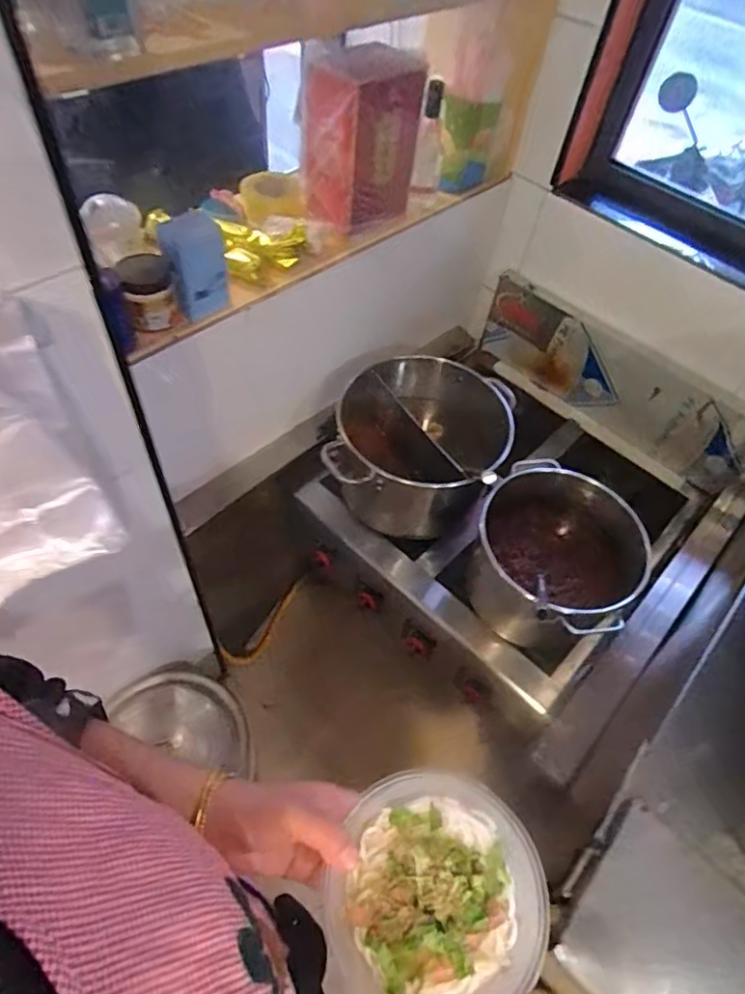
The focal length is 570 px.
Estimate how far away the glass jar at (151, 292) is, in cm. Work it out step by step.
Edge pixels: (135, 253), (161, 332)
Physical size ≈ 12.6 cm
Size in pixels = √((161 − 135)² + (332 − 253)²) = 83 px
Distance from the camera = focal length × physical size / size in pixels = 570 × 12.6 / 83 = 86.5 cm
